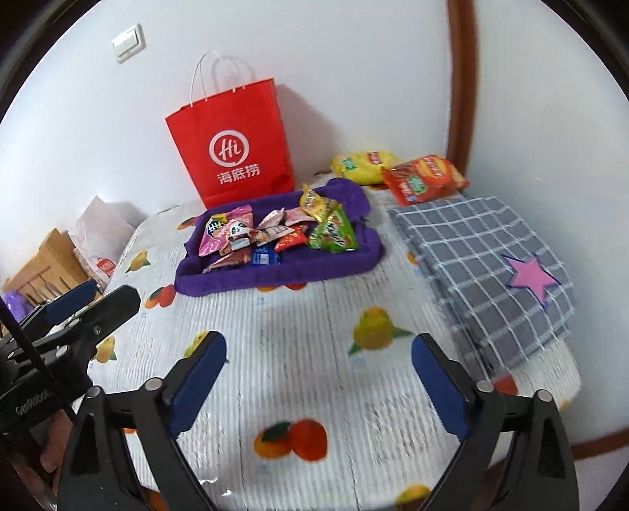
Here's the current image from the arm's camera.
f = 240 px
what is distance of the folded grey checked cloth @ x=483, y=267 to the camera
30.3 cm
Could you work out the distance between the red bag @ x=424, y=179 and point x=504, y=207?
18.8 cm
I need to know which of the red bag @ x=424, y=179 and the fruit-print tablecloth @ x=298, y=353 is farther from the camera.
the red bag
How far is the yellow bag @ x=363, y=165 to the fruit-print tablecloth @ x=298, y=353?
43.4 cm
